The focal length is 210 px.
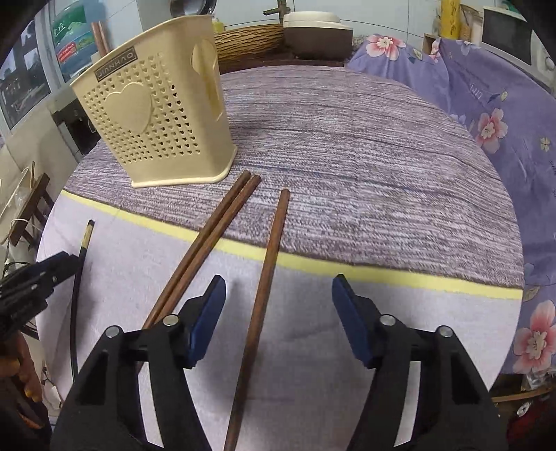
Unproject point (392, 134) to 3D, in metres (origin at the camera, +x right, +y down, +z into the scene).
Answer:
(0.144, -0.113, 0.226)

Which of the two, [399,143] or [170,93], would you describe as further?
[399,143]

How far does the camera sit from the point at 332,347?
0.347 ft

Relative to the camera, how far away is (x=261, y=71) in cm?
45.0

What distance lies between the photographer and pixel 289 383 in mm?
95

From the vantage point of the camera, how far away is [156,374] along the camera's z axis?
0.04 metres

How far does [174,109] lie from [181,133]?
0.03 metres

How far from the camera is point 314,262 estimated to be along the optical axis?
0.14 meters

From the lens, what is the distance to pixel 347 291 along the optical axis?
0.09 m

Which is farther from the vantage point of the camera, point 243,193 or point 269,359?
point 243,193

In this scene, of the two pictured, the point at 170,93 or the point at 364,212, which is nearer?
the point at 170,93

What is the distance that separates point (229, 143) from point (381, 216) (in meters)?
0.16

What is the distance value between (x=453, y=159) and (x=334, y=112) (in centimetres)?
17.6

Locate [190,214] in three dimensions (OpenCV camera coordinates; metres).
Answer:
(-0.079, -0.009, 0.178)

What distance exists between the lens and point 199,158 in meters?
0.18

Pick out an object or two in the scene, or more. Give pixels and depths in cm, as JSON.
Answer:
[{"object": "single brown chopstick", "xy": [268, 263], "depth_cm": 14.2}]

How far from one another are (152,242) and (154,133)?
0.10 metres

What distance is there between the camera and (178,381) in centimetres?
4.4
